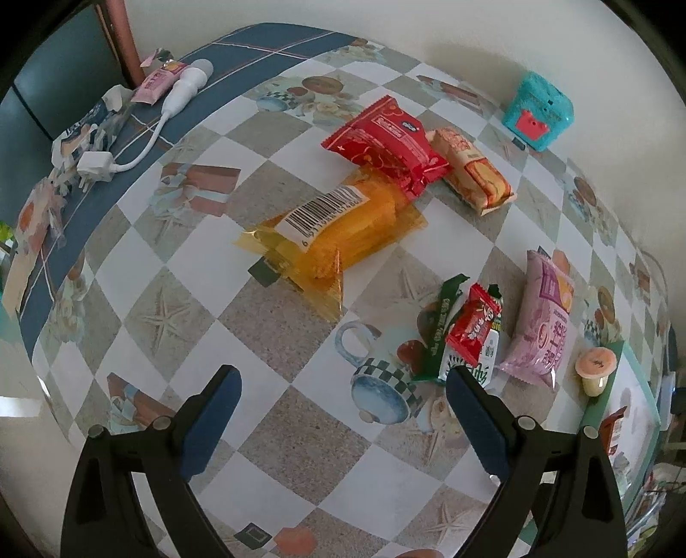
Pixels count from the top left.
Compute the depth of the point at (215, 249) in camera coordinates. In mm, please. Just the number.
175
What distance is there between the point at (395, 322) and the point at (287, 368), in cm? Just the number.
7.6
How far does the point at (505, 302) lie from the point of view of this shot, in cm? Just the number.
18.1
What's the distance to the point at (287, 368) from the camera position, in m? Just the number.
0.158
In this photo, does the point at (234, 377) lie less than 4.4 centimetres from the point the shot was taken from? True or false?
false
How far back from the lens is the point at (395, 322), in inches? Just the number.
6.7
